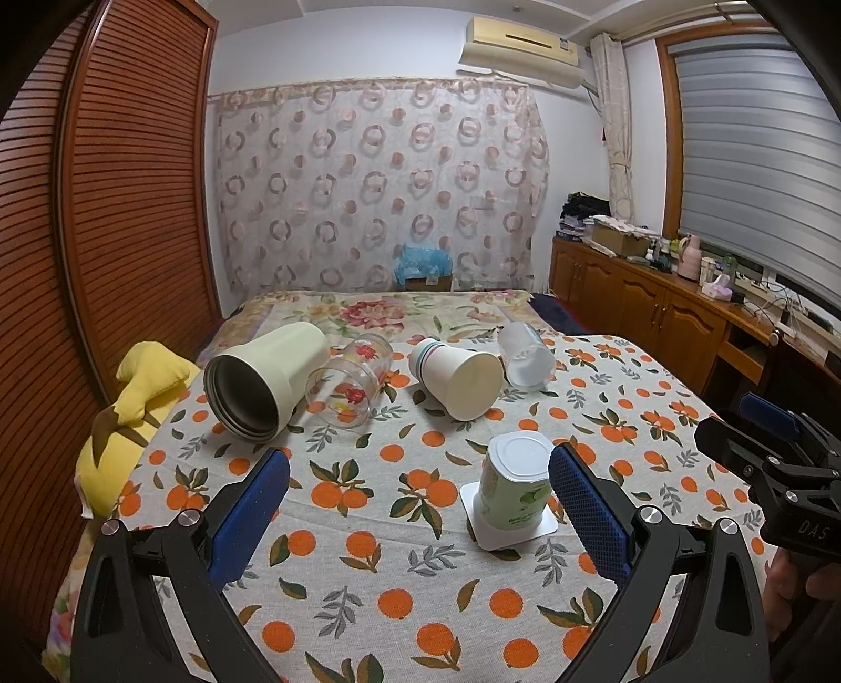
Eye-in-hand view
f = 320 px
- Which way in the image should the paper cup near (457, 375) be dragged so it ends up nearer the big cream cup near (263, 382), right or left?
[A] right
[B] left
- [B] left
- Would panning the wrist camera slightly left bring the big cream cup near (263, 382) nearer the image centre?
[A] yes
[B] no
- [A] yes
